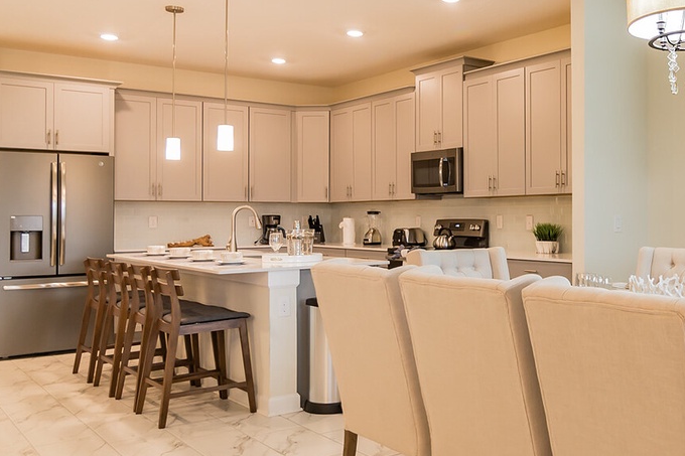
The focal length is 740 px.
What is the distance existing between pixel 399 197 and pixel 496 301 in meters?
4.96

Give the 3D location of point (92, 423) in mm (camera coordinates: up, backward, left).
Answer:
(-1057, -4504, 1287)

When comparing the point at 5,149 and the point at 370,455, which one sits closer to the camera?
the point at 370,455

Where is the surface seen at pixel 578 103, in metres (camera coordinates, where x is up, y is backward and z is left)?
(0.80, -4.50, -1.50)

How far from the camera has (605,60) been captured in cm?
457

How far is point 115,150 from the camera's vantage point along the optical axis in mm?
7224

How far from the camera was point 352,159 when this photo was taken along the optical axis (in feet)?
24.8

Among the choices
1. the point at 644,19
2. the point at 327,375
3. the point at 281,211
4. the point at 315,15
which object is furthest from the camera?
the point at 281,211

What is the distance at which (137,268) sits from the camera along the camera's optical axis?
4794 millimetres

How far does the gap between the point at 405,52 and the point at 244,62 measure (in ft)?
5.27

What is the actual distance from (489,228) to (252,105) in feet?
9.53

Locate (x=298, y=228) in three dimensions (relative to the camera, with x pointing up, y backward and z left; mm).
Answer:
(4, -4936, 233)

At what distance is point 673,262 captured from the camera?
11.0ft

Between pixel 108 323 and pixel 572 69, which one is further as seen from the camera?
pixel 108 323

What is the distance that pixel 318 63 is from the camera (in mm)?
7250

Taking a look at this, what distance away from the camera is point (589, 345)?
5.17 feet

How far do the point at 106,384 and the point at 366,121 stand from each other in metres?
3.23

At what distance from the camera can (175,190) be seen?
746 centimetres

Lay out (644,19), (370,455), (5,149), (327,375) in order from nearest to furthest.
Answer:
(644,19) → (370,455) → (327,375) → (5,149)

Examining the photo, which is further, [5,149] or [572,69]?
[5,149]

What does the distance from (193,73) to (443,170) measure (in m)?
3.04

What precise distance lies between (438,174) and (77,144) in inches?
122

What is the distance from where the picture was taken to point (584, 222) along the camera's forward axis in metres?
4.45
